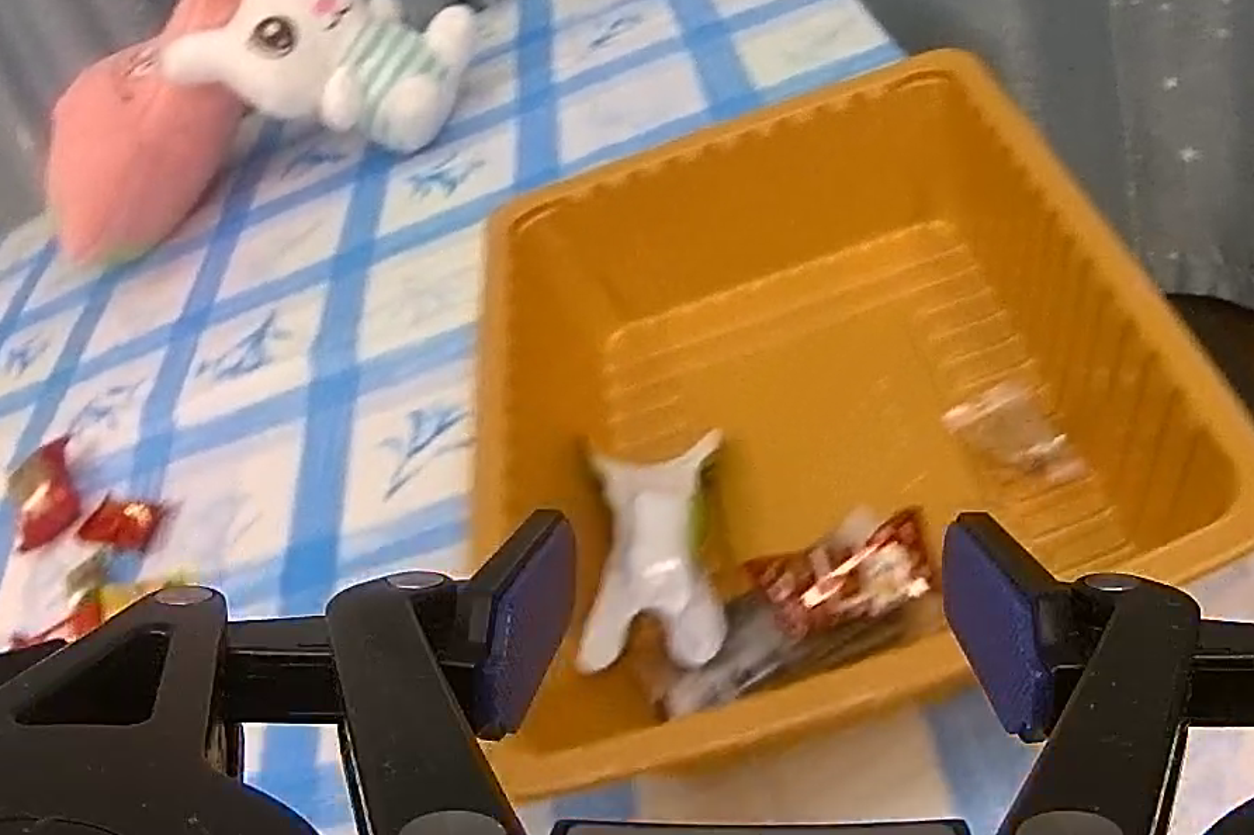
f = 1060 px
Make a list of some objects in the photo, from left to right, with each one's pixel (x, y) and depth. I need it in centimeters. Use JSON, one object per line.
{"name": "red snack packet", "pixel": [44, 496], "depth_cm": 45.0}
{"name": "red snack packet", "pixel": [118, 523], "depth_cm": 42.9}
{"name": "white plush toy", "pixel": [651, 565], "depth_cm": 31.2}
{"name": "red snack packet", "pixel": [862, 571], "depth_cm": 28.3}
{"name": "clear plastic packet", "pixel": [1008, 425], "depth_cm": 34.2}

